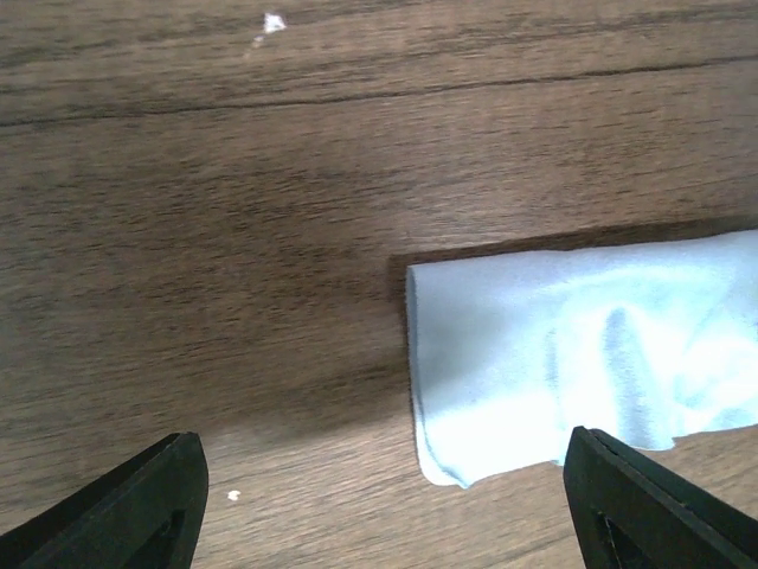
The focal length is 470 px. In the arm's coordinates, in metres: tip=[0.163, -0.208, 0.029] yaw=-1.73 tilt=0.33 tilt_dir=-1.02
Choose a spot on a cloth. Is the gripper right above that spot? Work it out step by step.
Cloth: at (630, 340)
Going straight down, the gripper lands at: (361, 404)
Error right in the picture ≈ 0.078 m
Error up in the picture ≈ 0.011 m
Picture right, in the arm's axes = (cos(yaw), sin(yaw)) = (cos(-1.73), sin(-1.73)) = (-0.159, -0.987)
Picture up, in the arm's axes = (-sin(yaw), cos(yaw)) = (0.987, -0.159)
Move = error right × picture right + error up × picture up = 0.078 × (-0.159, -0.987) + 0.011 × (0.987, -0.159) = (-0.002, -0.079) m
Goal = tip + move = (0.163, -0.208) + (-0.002, -0.079) = (0.161, -0.287) m
Length of the move = √((-0.002)² + (-0.079)²) = 0.079 m
Lined up (within 0.02 m)? 0.079 ≥ 0.02, so no
